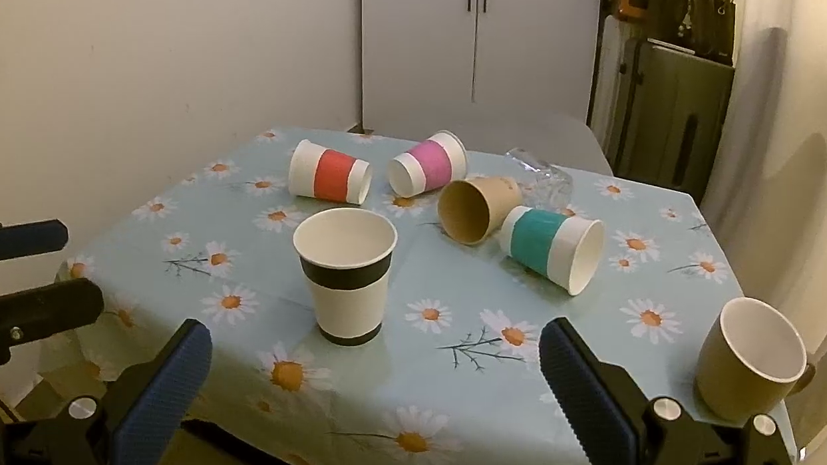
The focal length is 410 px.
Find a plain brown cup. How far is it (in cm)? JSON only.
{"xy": [478, 211], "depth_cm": 42.4}
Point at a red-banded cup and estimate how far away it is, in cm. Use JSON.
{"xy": [331, 173], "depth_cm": 48.4}
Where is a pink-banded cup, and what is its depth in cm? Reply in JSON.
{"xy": [428, 164], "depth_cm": 50.3}
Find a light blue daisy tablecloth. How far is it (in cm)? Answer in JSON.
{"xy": [444, 369], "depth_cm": 28.9}
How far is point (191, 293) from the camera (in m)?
0.363
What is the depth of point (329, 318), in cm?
29.8
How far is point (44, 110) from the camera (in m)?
0.551
